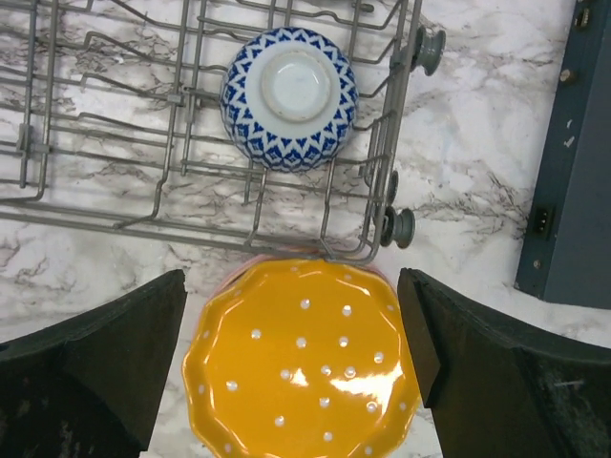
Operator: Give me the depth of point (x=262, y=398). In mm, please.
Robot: about 311 mm
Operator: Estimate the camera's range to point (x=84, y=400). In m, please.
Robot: about 0.083 m
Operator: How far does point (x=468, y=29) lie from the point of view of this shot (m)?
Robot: about 0.337 m
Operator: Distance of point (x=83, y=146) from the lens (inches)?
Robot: about 12.5 in
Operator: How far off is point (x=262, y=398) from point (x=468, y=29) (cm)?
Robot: about 37.4 cm
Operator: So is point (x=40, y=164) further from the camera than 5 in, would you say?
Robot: yes
